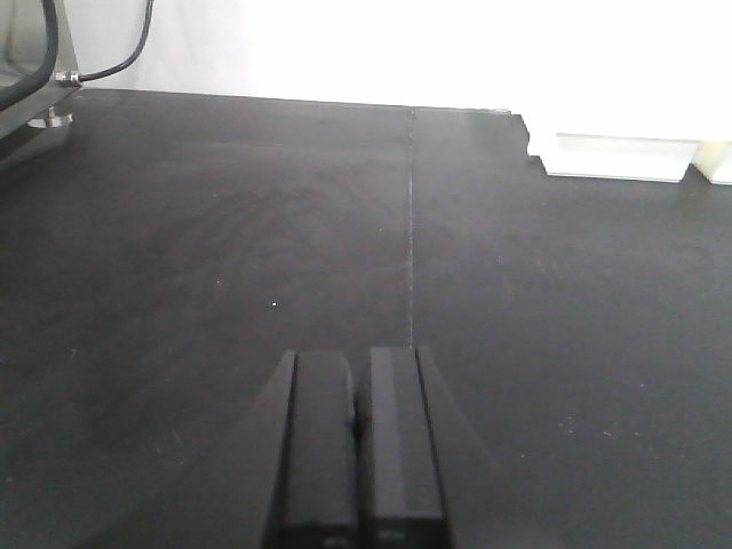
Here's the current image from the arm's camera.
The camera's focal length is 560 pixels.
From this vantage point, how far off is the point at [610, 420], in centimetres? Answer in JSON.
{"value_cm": 30.6}

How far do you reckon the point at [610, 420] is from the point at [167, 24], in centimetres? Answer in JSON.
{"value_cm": 68.4}

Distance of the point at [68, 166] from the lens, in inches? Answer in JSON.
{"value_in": 22.0}

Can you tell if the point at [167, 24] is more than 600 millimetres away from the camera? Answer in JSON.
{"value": true}

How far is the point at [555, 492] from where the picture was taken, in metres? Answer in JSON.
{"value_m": 0.268}

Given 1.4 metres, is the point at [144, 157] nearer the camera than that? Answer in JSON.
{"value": true}

